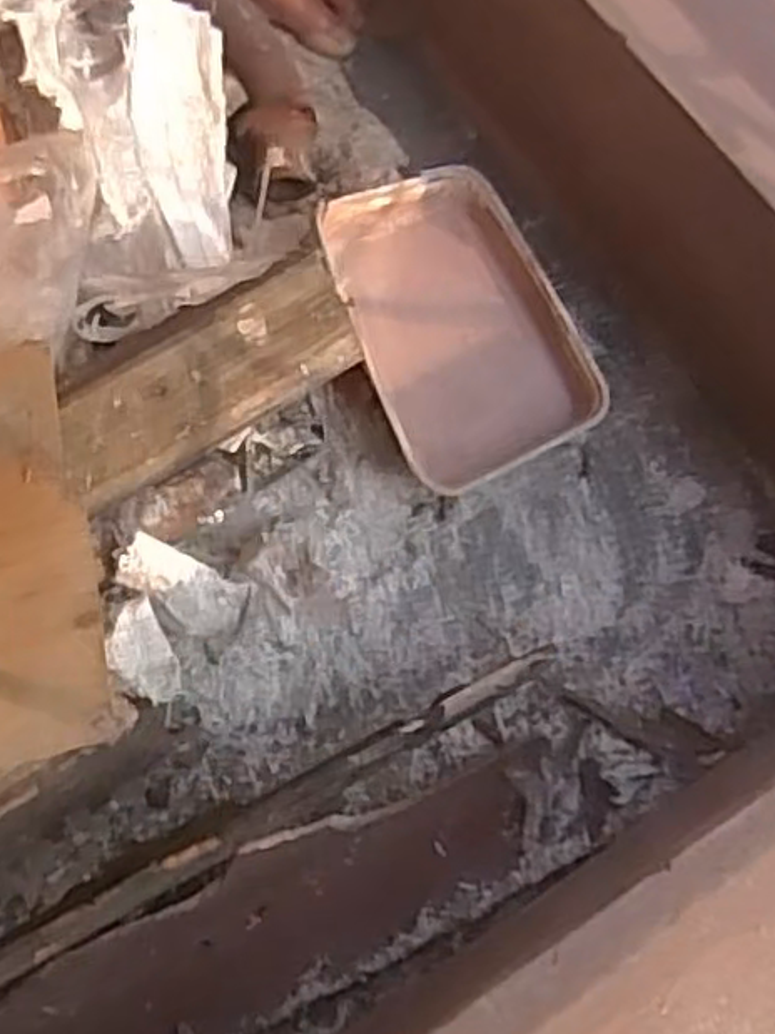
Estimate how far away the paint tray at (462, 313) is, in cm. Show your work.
Edges: (383, 184), (525, 465)
Actual span ≈ 17.1 cm
Span in the image = √((525 − 383)² + (465 − 184)²) = 315 px
Focal length ≈ 1090 px
Distance = focal length × actual span ÷ span in the image = 1090 × 17.1 ÷ 315 = 59.2 cm
